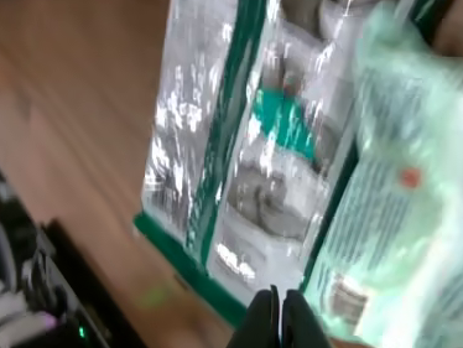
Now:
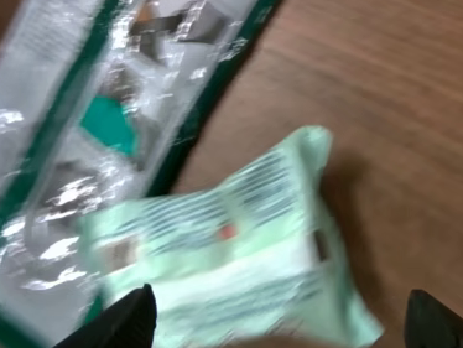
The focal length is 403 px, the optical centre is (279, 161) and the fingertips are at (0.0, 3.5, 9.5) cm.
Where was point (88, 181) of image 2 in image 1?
[274, 183]
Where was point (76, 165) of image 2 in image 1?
[259, 166]
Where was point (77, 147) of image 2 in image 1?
[256, 147]
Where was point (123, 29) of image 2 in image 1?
[275, 1]
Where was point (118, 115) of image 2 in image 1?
[287, 111]
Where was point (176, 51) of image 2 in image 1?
[343, 24]
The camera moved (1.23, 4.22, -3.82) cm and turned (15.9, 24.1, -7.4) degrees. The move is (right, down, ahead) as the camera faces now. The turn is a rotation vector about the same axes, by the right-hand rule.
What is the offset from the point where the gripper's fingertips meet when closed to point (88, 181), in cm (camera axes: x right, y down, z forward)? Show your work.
Same point in image 1: (274, 183)
Lens distortion: small
Without the rotation = (274, 183) rotated by (-15.9, -24.1, 7.4) degrees = (74, 297)
Shift in y = 297 - 181 = 116 px
Pixels from centre = 297 - 161 = 136 px
Depth = (focal length * move down - pixels from centre * move ahead) / shift = (403 * 4.22 - 136 * (-3.82)) / 116 = (1700.66 - (-519.52)) / 116 = 2220.18 / 116 = 19.1 cm
Right of the camera = (x - centre x) * depth / focal length = (88 - 279) * 19.1 / 403 = -9.1 cm
Down from the camera = (y - centre y) * depth / focal length = (181 - 161) * 19.1 / 403 = 0.9 cm
Offset = (right, down, depth) - fingertips = (-9.1, 0.9, 19.1) - (0.0, 3.5, 9.5) = (-9.1, -2.6, 9.6) cm
Would closing now pinch that exact spot? no
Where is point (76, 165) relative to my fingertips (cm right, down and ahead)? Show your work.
Same point in image 1: (259, 166)
Lens distortion: small
Without the rotation = (259, 166) rotated by (-15.9, -24.1, 7.4) degrees = (59, 275)
Shift in y = 275 - 165 = 110 px
Pixels from centre = 275 - 161 = 114 px
Depth = (focal length * move down - pixels from centre * move ahead) / shift = (403 * 4.22 - 114 * (-3.82)) / 110 = (1700.66 - (-435.48)) / 110 = 2136.14 / 110 = 19.4 cm
Right of the camera = (x - centre x) * depth / focal length = (76 - 279) * 19.4 / 403 = -9.8 cm
Down from the camera = (y - centre y) * depth / focal length = (165 - 161) * 19.4 / 403 = 0.2 cm
Offset = (right, down, depth) - fingertips = (-9.8, 0.2, 19.4) - (0.0, 3.5, 9.5) = (-9.8, -3.3, 9.9) cm
Would closing now pinch that exact spot? no
